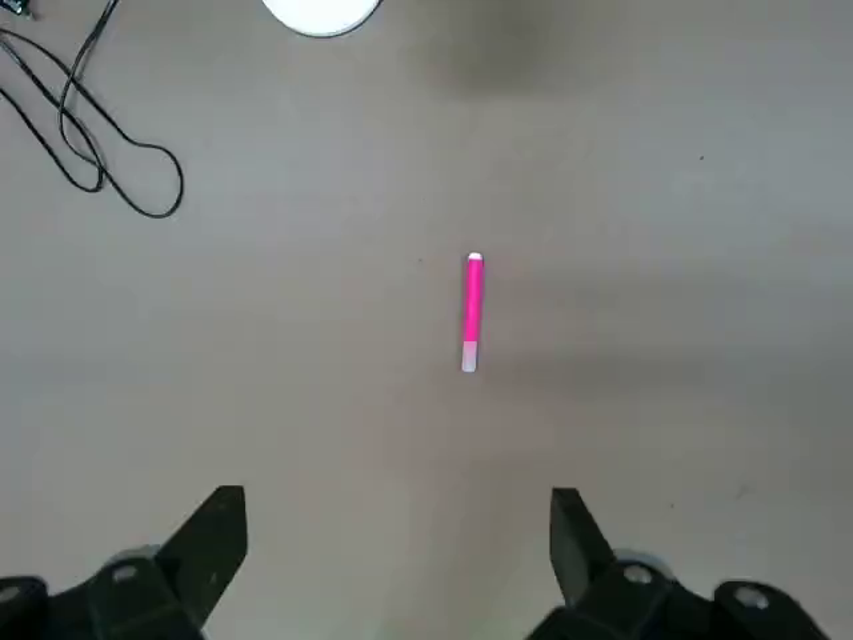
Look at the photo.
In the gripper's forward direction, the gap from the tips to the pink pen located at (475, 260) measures 42 centimetres.
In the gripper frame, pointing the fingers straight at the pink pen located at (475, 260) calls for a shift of 5 centimetres to the right and 7 centimetres up.
